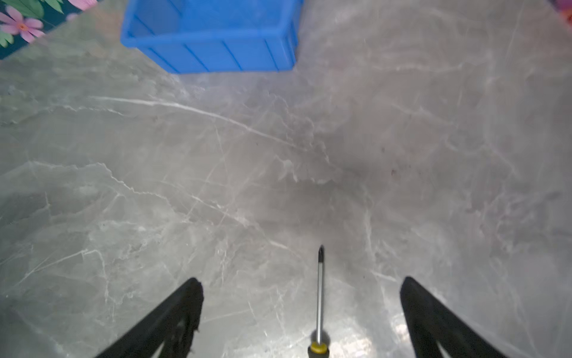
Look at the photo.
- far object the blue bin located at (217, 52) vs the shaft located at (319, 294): blue bin
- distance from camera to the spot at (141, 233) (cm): 23
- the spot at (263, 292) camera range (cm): 19
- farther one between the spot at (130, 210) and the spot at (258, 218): spot at (130, 210)
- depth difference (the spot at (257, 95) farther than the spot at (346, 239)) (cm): 5
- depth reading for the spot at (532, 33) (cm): 19
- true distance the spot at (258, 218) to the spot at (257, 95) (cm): 13
